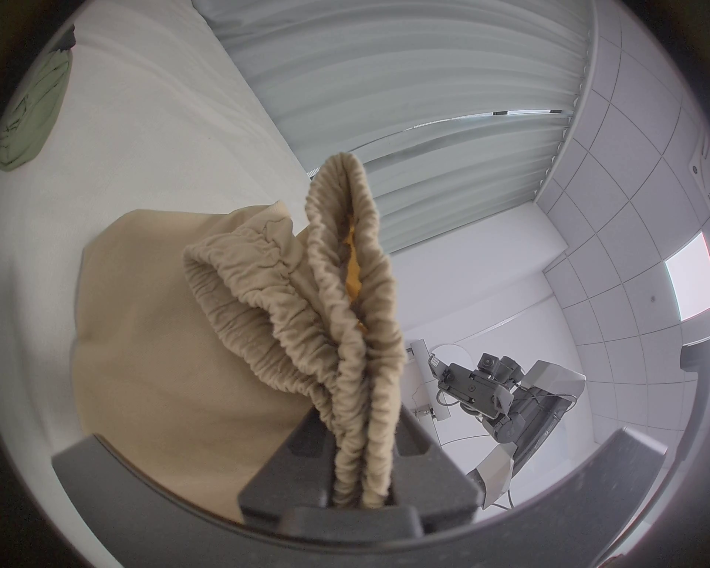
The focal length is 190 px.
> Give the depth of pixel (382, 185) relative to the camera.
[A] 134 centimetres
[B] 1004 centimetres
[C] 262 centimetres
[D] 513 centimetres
A
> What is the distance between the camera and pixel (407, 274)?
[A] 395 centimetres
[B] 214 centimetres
B
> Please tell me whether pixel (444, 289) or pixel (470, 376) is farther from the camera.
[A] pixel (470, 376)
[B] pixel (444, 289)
B
